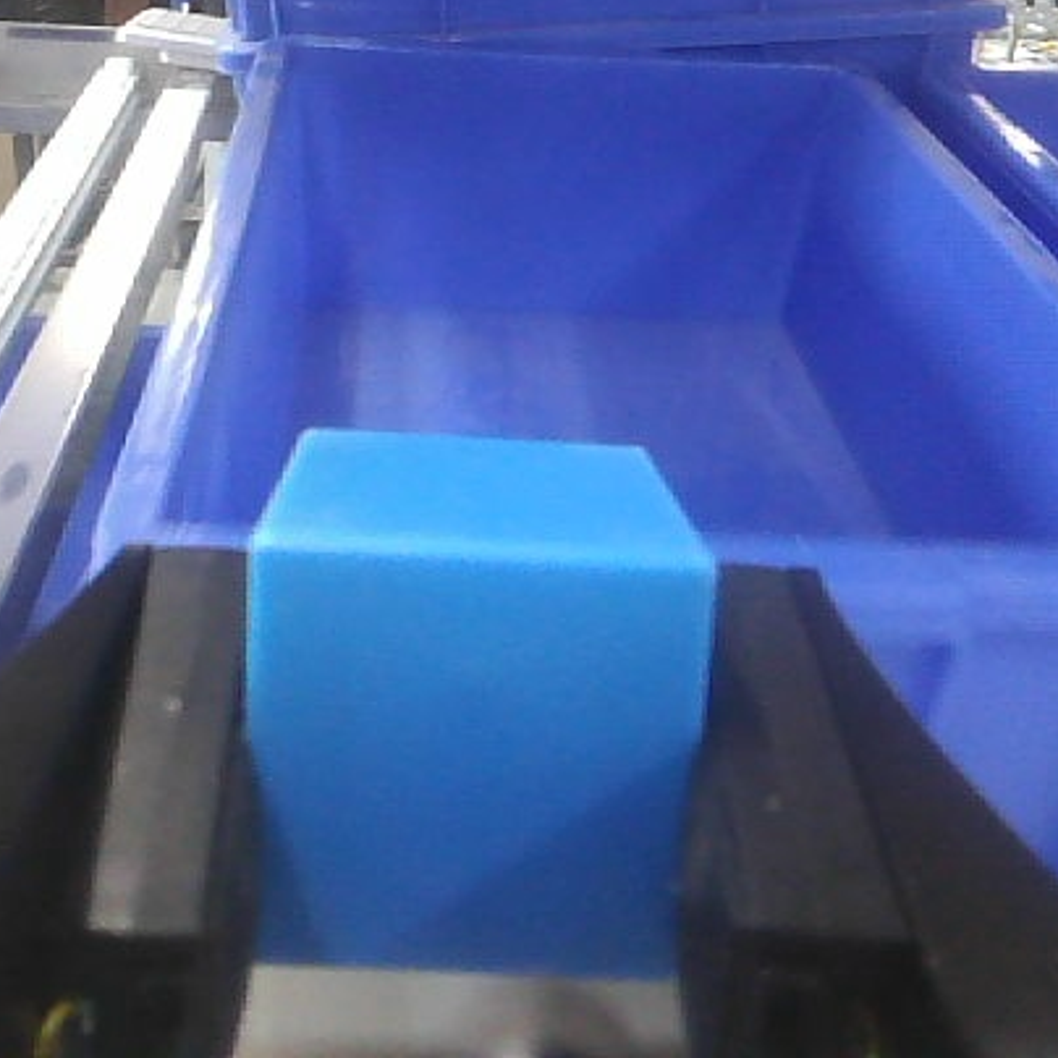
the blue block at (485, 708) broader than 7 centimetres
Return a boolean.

false

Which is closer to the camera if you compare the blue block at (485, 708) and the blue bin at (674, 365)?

the blue block

